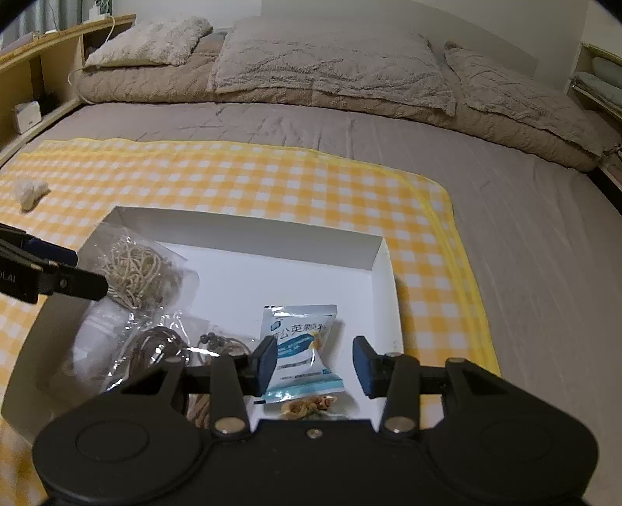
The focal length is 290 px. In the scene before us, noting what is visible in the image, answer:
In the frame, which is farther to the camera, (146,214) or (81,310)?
(146,214)

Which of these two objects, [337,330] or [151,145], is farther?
[151,145]

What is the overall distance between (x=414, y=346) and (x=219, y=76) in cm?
79.3

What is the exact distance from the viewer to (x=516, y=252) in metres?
0.393

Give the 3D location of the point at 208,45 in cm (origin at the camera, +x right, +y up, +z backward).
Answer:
(-35.3, 72.7, -67.6)

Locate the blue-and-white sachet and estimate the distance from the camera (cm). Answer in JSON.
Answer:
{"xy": [301, 343], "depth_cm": 22.5}

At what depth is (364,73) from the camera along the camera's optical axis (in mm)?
660

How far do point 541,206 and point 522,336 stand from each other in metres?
0.418

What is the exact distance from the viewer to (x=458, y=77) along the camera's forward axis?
0.729 m

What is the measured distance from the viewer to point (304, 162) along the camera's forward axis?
465 millimetres

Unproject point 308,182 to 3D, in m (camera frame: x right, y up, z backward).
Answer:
(-0.014, 0.135, -0.430)

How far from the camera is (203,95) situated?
651 millimetres

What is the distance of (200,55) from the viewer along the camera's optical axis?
2.170ft

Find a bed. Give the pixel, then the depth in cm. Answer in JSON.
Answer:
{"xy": [525, 241], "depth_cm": 41.4}

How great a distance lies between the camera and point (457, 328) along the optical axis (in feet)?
0.947

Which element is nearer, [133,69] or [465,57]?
[133,69]

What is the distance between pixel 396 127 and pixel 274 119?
1.017 feet

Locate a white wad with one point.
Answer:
(30,192)

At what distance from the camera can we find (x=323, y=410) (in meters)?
0.186

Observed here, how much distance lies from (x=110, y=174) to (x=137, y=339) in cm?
37.3
